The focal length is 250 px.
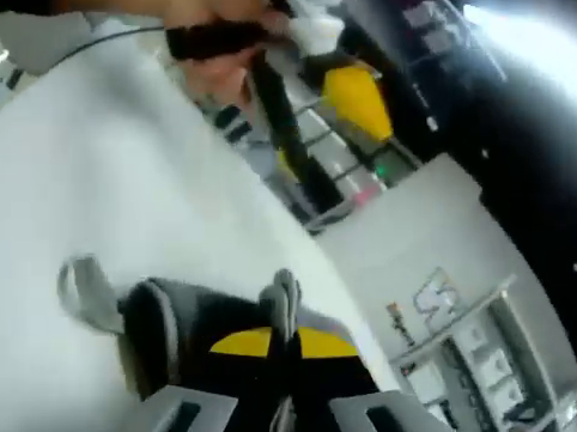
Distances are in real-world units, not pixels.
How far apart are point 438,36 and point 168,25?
2.199 feet

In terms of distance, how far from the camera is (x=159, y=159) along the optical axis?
20.8 cm

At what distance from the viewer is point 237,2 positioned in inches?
5.37

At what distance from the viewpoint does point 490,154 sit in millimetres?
2067

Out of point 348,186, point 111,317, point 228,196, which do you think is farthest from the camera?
point 348,186

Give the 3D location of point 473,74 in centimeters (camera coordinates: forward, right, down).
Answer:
(46.1, 50.0, -37.2)

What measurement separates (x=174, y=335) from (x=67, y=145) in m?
0.122

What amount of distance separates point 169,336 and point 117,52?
0.341 m

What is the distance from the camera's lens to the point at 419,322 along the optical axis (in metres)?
2.217

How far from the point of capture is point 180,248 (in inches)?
6.62

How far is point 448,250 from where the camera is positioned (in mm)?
2397

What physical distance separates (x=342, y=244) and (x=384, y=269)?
0.559 metres

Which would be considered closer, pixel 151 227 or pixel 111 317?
pixel 111 317

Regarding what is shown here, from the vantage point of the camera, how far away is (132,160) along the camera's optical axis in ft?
0.538

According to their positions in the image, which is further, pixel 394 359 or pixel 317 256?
pixel 394 359

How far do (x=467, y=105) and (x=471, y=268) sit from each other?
96.99 inches

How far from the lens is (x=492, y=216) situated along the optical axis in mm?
2284

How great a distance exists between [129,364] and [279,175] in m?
2.249

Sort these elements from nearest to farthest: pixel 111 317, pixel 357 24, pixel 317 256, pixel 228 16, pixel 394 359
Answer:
1. pixel 111 317
2. pixel 228 16
3. pixel 357 24
4. pixel 317 256
5. pixel 394 359

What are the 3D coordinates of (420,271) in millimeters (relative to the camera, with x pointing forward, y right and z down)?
(2446, 1439, 597)

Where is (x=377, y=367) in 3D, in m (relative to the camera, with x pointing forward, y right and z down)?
(0.606, 0.262, 0.438)

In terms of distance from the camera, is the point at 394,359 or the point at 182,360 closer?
the point at 182,360

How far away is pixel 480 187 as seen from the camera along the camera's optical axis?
2.409 m
